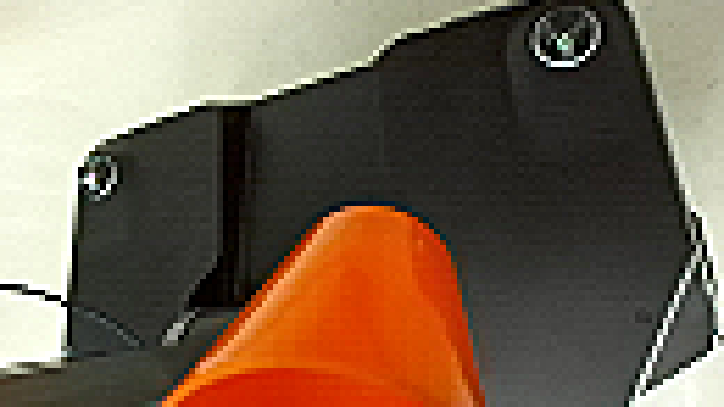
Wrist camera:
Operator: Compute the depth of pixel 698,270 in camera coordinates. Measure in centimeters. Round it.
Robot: 34
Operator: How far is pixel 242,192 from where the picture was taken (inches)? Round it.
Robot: 22
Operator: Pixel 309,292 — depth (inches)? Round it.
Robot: 5
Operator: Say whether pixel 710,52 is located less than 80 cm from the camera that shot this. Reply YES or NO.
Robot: YES
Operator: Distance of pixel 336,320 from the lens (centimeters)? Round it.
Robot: 11
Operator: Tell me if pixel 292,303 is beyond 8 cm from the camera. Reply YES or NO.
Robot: YES
